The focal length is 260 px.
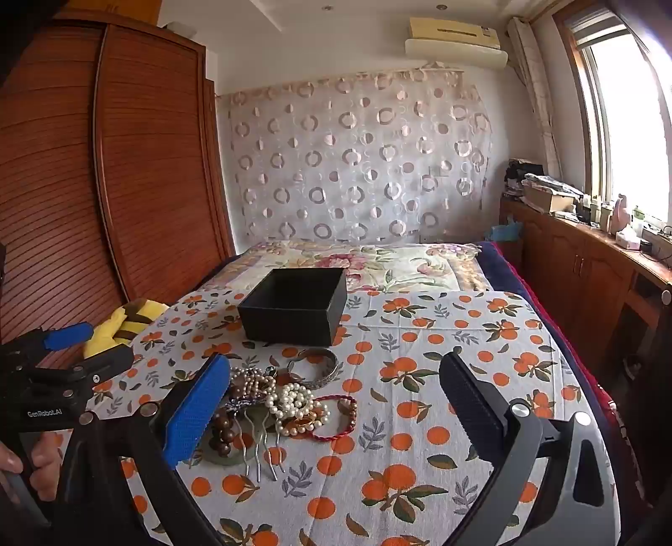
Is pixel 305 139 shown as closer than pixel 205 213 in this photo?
No

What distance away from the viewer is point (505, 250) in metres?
1.57

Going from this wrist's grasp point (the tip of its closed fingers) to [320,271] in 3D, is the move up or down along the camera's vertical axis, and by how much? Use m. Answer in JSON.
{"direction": "up", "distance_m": 0.056}

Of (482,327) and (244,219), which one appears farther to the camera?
(244,219)

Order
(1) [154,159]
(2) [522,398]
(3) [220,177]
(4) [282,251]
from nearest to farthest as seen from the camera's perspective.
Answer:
1. (2) [522,398]
2. (1) [154,159]
3. (4) [282,251]
4. (3) [220,177]

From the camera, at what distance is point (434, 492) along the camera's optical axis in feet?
0.47

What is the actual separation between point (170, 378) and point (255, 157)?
2.23m

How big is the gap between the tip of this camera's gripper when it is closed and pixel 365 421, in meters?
0.13

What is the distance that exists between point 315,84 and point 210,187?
1.33 meters

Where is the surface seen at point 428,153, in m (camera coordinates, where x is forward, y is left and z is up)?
(1.813, -0.760, 1.049)

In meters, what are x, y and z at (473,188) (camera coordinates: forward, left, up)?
(1.838, -1.164, 0.791)

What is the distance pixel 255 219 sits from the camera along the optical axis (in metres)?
2.31

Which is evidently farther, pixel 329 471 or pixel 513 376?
pixel 513 376

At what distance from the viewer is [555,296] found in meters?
1.14

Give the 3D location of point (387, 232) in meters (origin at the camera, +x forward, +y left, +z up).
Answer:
(2.178, -0.458, 0.436)

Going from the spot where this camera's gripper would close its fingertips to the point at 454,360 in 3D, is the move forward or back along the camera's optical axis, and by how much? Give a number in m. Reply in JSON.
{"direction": "back", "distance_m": 0.038}

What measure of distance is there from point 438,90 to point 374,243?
4.876 ft

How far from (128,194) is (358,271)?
107.4cm

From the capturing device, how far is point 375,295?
1.426 feet

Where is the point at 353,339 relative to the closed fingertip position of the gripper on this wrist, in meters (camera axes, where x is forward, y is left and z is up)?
(0.208, -0.024, -0.037)

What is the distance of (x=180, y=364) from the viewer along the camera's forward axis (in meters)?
0.31

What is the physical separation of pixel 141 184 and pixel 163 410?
1.13 metres

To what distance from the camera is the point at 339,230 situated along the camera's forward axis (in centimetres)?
224.3

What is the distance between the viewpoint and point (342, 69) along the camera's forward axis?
162.0 centimetres

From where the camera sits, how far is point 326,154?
6.448ft

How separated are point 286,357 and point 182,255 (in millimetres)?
1053

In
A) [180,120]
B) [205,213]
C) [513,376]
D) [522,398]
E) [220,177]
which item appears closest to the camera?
[522,398]
